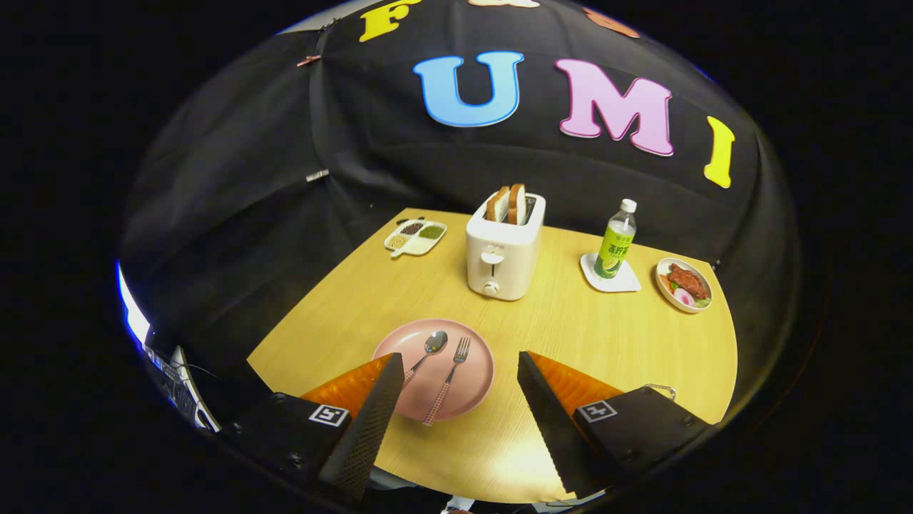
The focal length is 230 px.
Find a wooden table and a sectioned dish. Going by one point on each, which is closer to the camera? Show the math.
Wooden table: at (606, 343), depth ≈ 35.1 cm
Sectioned dish: at (415, 237), depth ≈ 68.0 cm
Compare the depths: 35.1 < 68.0
Closer to the camera: wooden table
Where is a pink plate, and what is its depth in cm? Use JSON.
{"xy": [476, 371], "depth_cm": 33.5}
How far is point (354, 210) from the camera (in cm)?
96.2
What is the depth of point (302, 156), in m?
0.685
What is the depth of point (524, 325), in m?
0.414
